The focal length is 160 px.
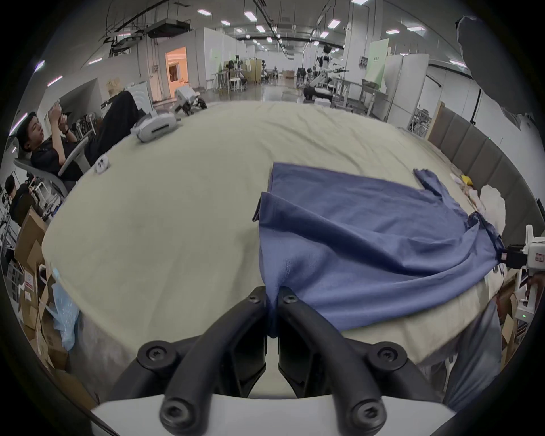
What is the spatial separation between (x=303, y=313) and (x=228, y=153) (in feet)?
1.339

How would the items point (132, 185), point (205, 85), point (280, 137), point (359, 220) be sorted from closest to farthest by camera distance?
1. point (359, 220)
2. point (132, 185)
3. point (280, 137)
4. point (205, 85)

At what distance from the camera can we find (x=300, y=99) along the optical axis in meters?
3.274

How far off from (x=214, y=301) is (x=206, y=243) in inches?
3.45

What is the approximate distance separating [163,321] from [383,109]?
4.265m

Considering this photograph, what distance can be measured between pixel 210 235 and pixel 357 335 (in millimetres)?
244

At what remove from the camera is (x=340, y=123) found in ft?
2.116

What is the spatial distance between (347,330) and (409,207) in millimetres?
300

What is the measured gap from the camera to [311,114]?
68.9 centimetres

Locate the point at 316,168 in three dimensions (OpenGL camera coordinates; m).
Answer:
(0.096, 0.111, -0.340)

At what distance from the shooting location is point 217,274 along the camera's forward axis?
196mm

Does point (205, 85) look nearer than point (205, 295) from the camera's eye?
No

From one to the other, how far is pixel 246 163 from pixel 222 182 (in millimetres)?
83

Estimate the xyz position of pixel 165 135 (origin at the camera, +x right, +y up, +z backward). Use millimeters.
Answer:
(-438, 340, -508)

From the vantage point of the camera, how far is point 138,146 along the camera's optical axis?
0.470m

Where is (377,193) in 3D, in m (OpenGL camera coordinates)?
(0.223, 0.053, -0.296)

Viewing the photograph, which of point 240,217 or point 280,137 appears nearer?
point 240,217

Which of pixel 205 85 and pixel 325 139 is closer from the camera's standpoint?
pixel 325 139

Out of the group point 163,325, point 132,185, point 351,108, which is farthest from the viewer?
point 351,108

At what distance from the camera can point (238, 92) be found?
12.354 ft

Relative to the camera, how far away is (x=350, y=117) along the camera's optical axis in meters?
0.758

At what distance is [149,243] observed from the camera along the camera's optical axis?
0.703 ft

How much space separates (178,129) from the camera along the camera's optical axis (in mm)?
545
